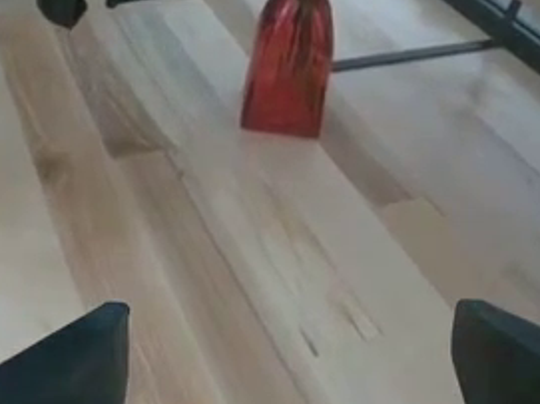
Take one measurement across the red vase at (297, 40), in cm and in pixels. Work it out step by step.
Real size ~ 4.6 cm
Endpoints: (256, 34), (330, 46)
Apparent size = sqrt((330 - 256)**2 + (46 - 34)**2) = 75 px
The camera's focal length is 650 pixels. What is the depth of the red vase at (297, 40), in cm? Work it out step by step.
Depth = focal length * real size / apparent size = 650 * 4.6 / 75 = 39.9 cm
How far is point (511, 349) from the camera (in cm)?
8.7
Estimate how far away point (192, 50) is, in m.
0.483
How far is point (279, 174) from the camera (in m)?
0.394
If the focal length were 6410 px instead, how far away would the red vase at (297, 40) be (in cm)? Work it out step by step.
Depth = focal length * real size / apparent size = 6410 * 4.6 / 75 = 393.1 cm
